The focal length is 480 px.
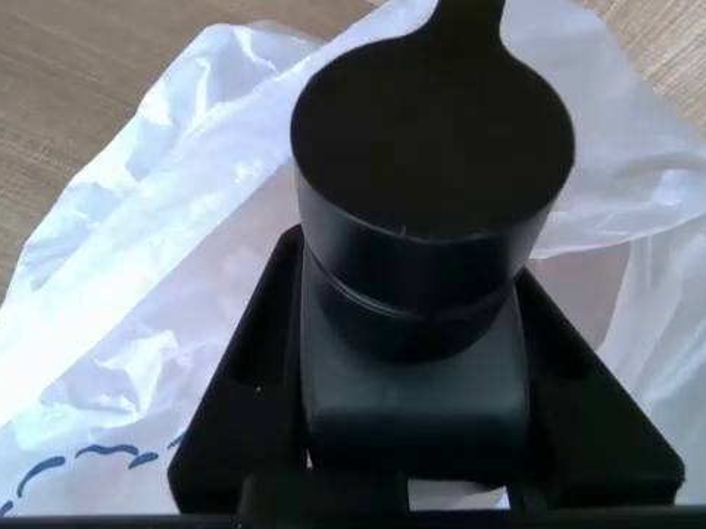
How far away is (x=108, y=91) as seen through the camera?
0.744 ft

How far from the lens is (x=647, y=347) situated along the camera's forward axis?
0.236 m

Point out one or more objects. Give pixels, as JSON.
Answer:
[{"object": "shopping bag", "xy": [128, 294]}]

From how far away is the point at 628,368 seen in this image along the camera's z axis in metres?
0.232

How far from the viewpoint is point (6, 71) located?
0.724 ft

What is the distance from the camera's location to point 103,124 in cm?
22.1

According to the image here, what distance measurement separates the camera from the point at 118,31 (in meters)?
0.241

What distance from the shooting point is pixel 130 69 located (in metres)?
0.234

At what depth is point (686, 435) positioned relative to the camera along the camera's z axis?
22.0 centimetres
